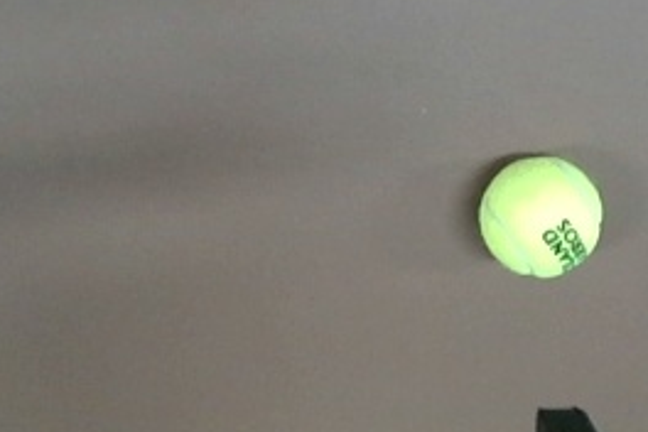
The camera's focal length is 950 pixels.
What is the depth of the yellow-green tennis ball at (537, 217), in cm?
51.8
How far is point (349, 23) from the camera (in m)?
0.550
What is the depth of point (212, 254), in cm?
58.7
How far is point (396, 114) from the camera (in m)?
0.564
